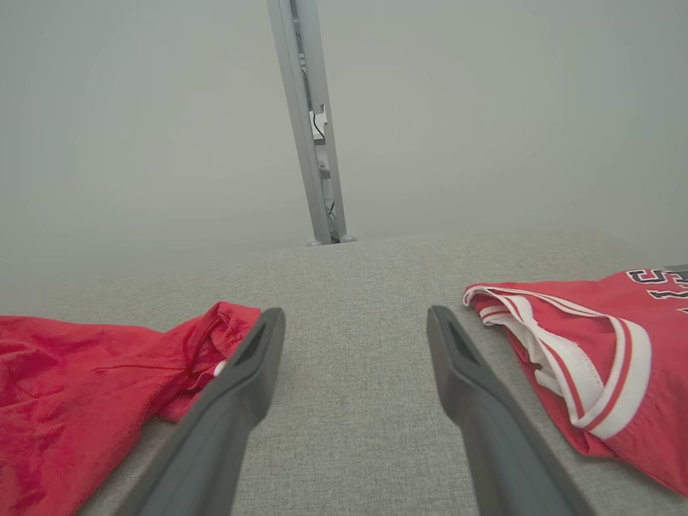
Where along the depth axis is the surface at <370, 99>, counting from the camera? 65 cm.
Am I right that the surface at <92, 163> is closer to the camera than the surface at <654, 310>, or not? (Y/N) N.
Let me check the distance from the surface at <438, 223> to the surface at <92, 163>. 71 cm.
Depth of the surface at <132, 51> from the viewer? 60 cm.
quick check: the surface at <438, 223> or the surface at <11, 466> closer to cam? The surface at <11, 466>.
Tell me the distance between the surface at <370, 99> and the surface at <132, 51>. 42 cm.
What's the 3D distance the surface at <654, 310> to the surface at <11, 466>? 42 cm.
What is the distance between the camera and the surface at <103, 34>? 59 cm.
